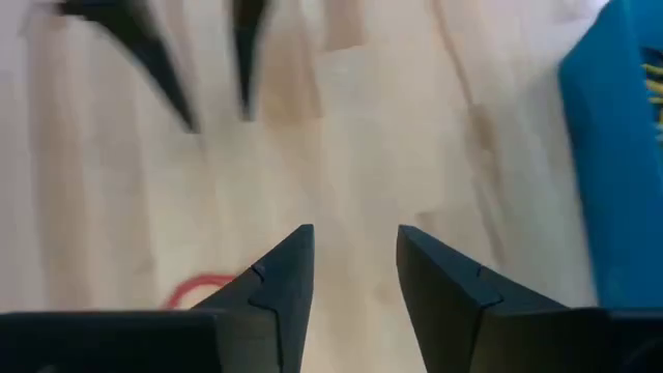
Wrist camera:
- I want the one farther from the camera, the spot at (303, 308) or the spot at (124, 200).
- That's the spot at (124, 200).
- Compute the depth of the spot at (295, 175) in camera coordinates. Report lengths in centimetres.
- It's about 23.2 cm away.
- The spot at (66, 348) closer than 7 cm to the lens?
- yep
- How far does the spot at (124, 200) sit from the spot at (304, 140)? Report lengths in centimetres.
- Roughly 13.1 cm.
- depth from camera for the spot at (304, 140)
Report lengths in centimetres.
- Roughly 23.7 cm.
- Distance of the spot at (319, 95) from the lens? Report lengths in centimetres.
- I'd estimate 24.2 cm.
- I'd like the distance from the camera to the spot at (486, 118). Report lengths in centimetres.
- Around 23.6 cm.
